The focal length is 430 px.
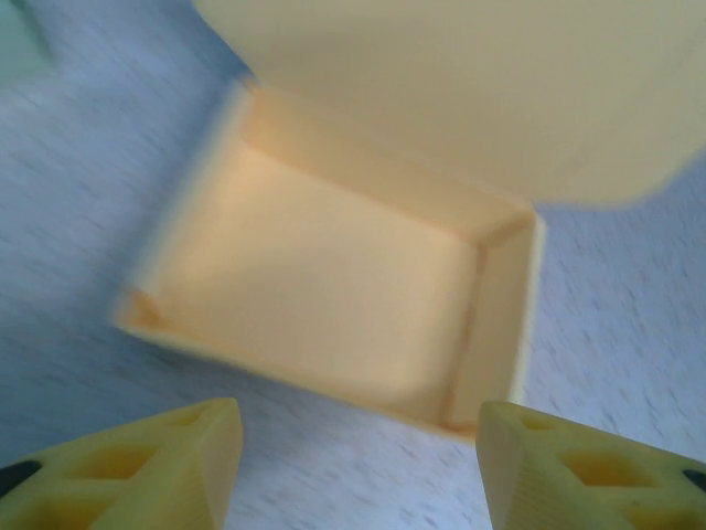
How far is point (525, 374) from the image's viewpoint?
0.22 metres

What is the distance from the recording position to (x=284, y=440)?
17.6 centimetres

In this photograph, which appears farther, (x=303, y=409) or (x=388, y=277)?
(x=388, y=277)

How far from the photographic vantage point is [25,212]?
0.18 metres

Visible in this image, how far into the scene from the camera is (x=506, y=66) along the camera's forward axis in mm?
151

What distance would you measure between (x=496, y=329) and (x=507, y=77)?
0.11 meters

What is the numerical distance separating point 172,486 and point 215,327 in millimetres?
127

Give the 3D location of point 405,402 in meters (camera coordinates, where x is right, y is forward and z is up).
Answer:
(0.024, 0.195, -0.063)

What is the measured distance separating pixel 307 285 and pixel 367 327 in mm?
35

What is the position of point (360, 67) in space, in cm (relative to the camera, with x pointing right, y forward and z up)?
(0.3, 16.6, 7.6)

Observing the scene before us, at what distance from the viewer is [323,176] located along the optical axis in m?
0.22

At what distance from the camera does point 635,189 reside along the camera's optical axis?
18.3cm

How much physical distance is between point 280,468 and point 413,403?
0.06 meters

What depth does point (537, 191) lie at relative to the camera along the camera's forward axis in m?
0.19

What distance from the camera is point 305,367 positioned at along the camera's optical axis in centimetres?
18.9

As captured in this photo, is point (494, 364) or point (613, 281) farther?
point (613, 281)

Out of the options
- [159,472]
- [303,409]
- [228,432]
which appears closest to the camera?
[159,472]
